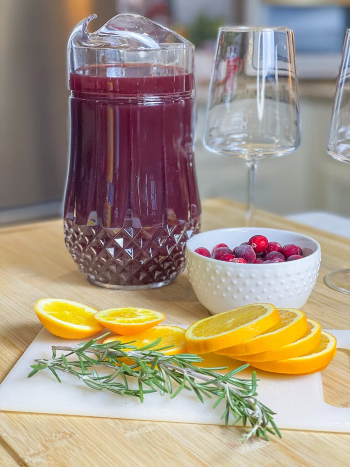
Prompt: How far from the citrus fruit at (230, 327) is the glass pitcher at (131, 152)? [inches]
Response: That's roughly 8.9 in.

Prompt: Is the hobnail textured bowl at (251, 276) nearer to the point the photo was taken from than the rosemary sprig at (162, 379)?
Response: no

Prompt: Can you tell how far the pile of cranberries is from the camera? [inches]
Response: 32.7 in.

